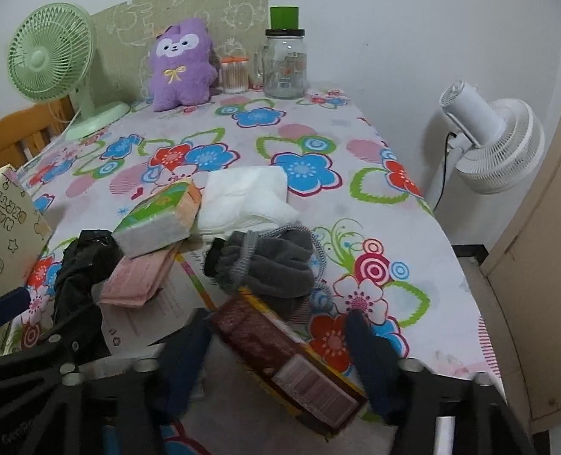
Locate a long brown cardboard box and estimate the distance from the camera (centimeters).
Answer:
(284, 364), 9.0 centimeters

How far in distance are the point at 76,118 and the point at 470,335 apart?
788mm

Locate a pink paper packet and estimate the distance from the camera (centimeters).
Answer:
(139, 279), 14.4 centimeters

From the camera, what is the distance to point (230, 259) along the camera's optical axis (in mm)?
140

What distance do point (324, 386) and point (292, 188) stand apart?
0.191 metres

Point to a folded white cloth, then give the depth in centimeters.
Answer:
[246, 202], 18.8 centimeters

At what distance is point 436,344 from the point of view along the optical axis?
136mm

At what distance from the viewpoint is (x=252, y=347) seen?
0.095 metres

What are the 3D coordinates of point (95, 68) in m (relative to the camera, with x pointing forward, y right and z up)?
(0.459, -0.472, 0.425)

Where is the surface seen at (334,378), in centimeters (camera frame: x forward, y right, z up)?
(8.4, 2.0, -5.5)

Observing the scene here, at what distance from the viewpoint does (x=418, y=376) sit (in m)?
0.064

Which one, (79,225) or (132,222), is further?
(79,225)

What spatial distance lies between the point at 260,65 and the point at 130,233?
1.722 ft

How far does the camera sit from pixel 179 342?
0.271ft

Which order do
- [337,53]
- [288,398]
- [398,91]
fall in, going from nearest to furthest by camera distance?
1. [288,398]
2. [337,53]
3. [398,91]

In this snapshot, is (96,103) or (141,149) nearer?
(141,149)

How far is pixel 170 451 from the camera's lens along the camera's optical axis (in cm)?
9.2

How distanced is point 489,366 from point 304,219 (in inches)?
7.38

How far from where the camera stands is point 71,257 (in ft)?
0.482

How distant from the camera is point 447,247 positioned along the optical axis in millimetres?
195

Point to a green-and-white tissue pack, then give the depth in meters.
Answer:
(160,219), 0.158 meters
